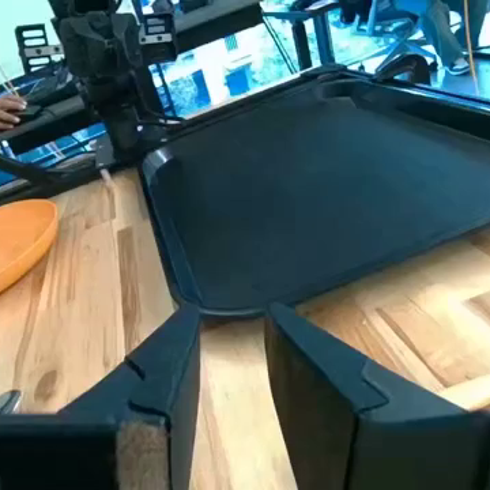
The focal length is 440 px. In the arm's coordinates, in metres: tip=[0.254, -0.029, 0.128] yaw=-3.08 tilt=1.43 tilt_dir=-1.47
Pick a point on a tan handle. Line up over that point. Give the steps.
Tan handle: pixel (475, 394)
Going straight down, the gripper lands: below the image
Offset right in the image ≈ 0.089 m
Offset up in the image ≈ 0.064 m
Image right, in the arm's axes = (cos(yaw), sin(yaw)) = (cos(-3.08), sin(-3.08)) = (-0.998, -0.062)
Image up, in the arm's axes = (-sin(yaw), cos(yaw)) = (0.062, -0.998)
Move = offset right × image right + offset up × image up = 0.089 × (-0.998, -0.062) + 0.064 × (0.062, -0.998) = (-0.085, -0.069) m
Target = tip + move = (0.254, -0.029) + (-0.085, -0.069) = (0.169, -0.098) m
Length of the move = √((-0.085)² + (-0.069)²) = 0.109 m
Lined up already (within 0.02 m)? 0.109 ≥ 0.02, so no
